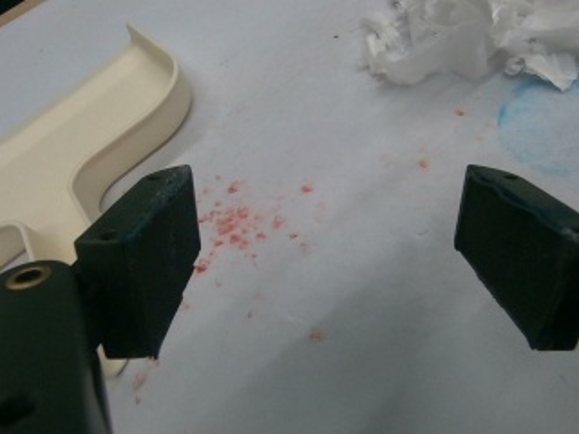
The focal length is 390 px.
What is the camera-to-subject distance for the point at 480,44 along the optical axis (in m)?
0.171

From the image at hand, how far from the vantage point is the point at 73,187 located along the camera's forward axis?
0.168m

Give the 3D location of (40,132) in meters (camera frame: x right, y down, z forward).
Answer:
(-0.143, -0.048, 0.231)

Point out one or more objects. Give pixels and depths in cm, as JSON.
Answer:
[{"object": "dustpan", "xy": [22, 172], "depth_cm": 21.6}, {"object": "scraps", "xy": [505, 37], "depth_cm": 16.8}]

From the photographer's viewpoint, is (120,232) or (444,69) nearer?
(120,232)

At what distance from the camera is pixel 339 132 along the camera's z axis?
0.168 metres

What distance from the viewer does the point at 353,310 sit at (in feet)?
0.413

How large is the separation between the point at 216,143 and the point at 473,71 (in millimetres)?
119

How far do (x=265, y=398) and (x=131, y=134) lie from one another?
128 millimetres

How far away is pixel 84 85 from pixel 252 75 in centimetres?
11.1

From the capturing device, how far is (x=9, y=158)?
0.743 ft

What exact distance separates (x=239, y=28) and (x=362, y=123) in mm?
117

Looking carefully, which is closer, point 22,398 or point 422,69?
point 22,398

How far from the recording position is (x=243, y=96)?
0.654ft

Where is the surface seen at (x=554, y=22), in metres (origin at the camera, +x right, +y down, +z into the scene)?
(0.114, -0.084, 0.163)

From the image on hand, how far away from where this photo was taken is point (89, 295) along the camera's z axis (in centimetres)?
7.3

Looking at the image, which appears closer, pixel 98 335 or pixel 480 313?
pixel 98 335

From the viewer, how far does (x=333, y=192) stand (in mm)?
153
